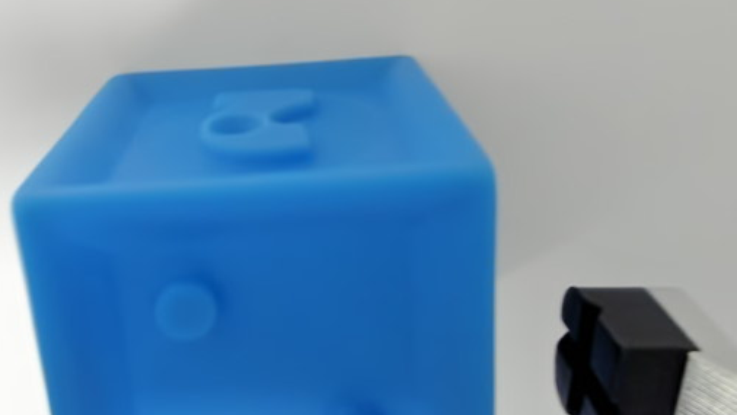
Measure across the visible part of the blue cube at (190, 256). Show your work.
Actual span ≈ 5.4 cm
Opposite edges: (22, 256), (493, 256)
Span in pixels = 493 − 22 = 471 px
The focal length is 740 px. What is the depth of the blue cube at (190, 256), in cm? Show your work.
Distance from the camera = focal length × actual span / span in pixels = 740 × 5.4 / 471 = 8.5 cm
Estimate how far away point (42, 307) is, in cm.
8.6
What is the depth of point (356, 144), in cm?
9.6
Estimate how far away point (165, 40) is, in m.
0.131
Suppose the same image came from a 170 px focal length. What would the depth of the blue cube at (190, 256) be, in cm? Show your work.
Distance from the camera = focal length × actual span / span in pixels = 170 × 5.4 / 471 = 1.9 cm
